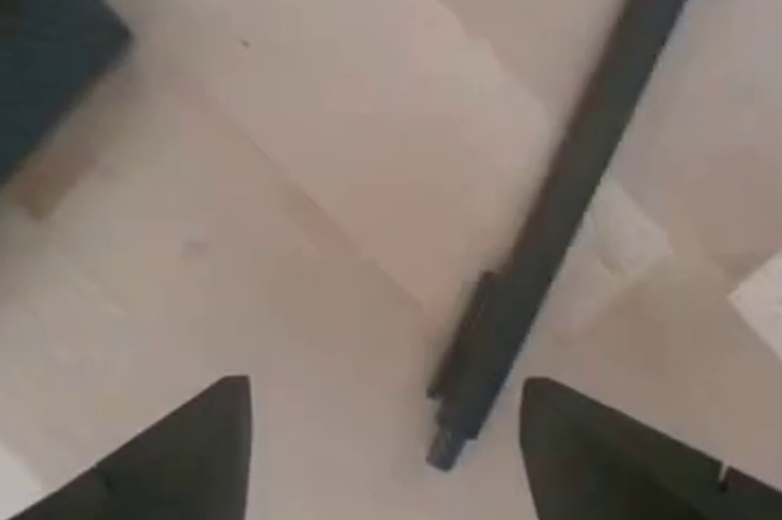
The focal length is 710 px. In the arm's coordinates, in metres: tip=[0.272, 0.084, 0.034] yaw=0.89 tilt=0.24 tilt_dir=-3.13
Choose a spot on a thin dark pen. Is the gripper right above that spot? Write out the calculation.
Thin dark pen: at (569, 182)
Spot straight below the gripper: (419, 342)
Gap right in the picture ≈ 0.029 m
Gap up in the picture ≈ 0.034 m
Picture right, in the arm's axes = (cos(yaw), sin(yaw)) = (cos(0.89), sin(0.89)) = (0.629, 0.777)
Picture up, in the arm's axes = (-sin(yaw), cos(yaw)) = (-0.777, 0.629)
Move = gap right * picture right + gap up * picture up = 0.029 * (0.629, 0.777) + 0.034 * (-0.777, 0.629) = (-0.008, 0.044) m
Target = tip + move = (0.272, 0.084) + (-0.008, 0.044) = (0.264, 0.128) m
Distance to move = sqrt((-0.008)^2 + 0.044^2) = 0.045 m
Lined up (within 0.02 m)? 0.045 >= 0.02, so no
